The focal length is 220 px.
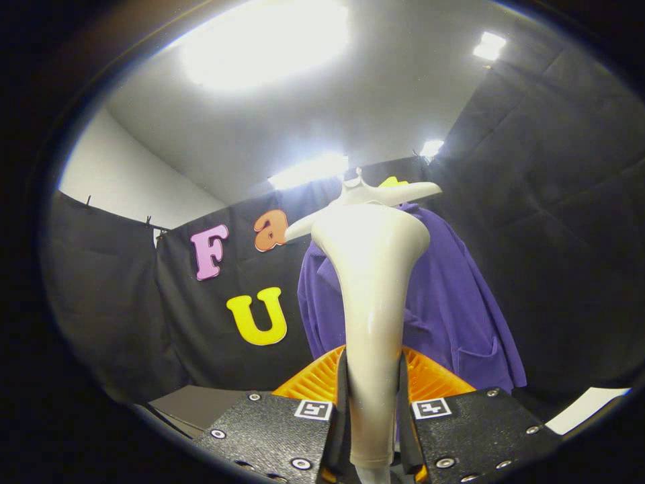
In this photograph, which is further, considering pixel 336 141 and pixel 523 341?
pixel 336 141

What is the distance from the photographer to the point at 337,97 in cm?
192.1

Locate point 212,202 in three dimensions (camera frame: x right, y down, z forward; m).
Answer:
(-1.842, -0.736, 3.275)

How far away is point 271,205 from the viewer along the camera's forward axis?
1252mm

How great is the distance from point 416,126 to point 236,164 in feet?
8.43

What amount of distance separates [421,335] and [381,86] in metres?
2.61

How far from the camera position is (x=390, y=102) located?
6.702 feet

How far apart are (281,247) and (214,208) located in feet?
9.18

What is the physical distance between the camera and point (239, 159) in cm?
266.2

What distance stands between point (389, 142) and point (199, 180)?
2.87 meters

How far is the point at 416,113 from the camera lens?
2.25m

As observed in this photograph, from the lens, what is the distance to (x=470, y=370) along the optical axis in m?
0.25

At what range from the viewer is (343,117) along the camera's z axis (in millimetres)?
2267

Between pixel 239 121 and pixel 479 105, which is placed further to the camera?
pixel 239 121

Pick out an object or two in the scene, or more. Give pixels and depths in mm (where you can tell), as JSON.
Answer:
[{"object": "cream-white garment steamer", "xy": [371, 282], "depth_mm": 117}, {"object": "purple garment", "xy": [451, 302], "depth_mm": 317}, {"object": "white hanger", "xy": [371, 194]}]

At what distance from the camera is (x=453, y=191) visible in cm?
105.5

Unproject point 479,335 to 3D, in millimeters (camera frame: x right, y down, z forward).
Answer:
(260, 188, 274)

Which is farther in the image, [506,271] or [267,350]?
[267,350]
